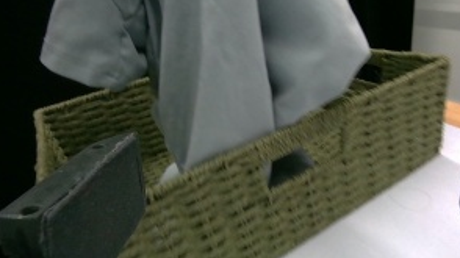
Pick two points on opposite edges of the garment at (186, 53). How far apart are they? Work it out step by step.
True span ≈ 22.2 cm
Edge pixels: (43, 53), (368, 53)
Apparent span = 368 - 43 = 325 px
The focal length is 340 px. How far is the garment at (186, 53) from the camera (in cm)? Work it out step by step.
Distance = focal length · true span / apparent span = 340 · 22.2 / 325 = 23.2 cm
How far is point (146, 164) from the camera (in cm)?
46.5
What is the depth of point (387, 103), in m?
0.313
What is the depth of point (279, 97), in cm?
25.5
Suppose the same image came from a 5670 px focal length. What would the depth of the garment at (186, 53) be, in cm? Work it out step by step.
Distance = focal length · true span / apparent span = 5670 · 22.2 / 325 = 387.3 cm
